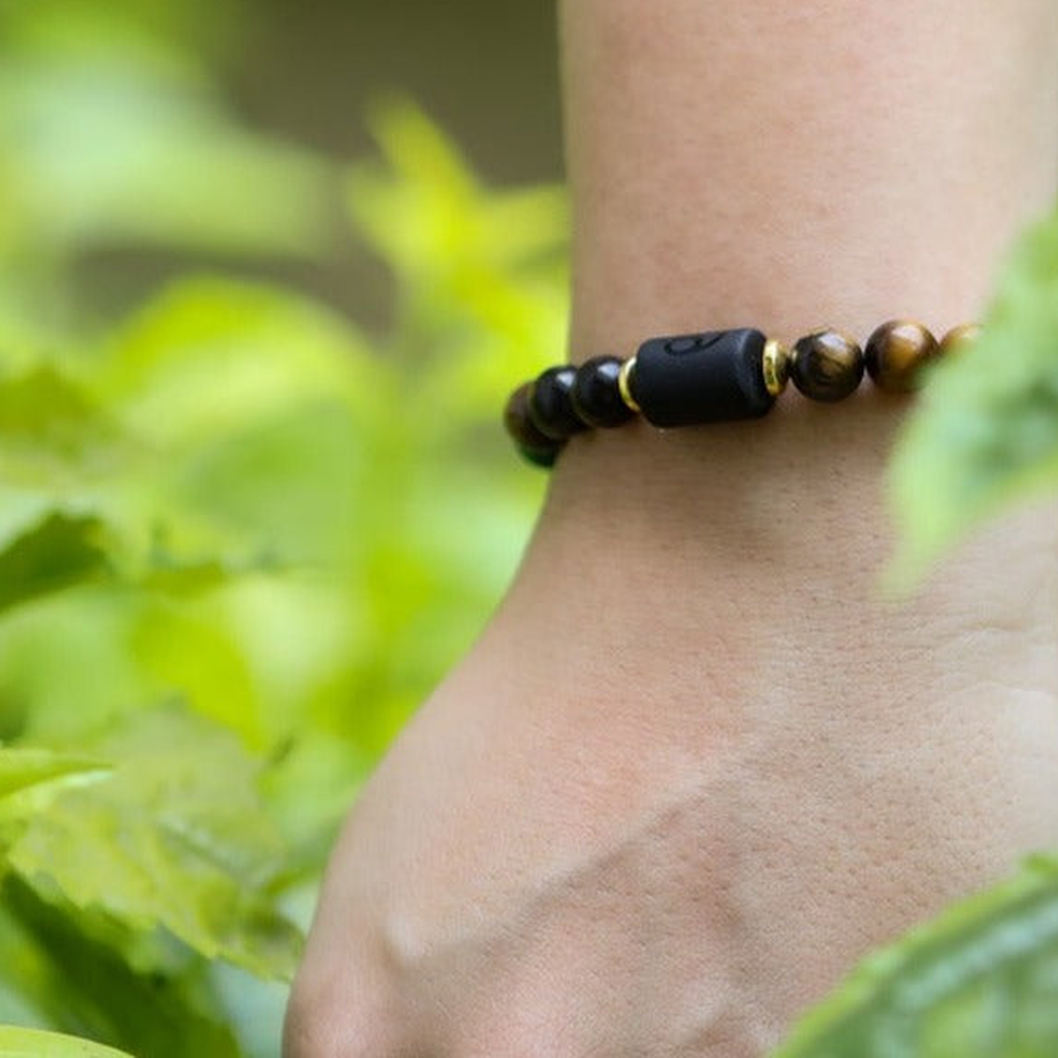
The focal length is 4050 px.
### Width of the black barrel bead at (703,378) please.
0.4 in.

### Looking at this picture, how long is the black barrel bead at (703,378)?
0.6 in.

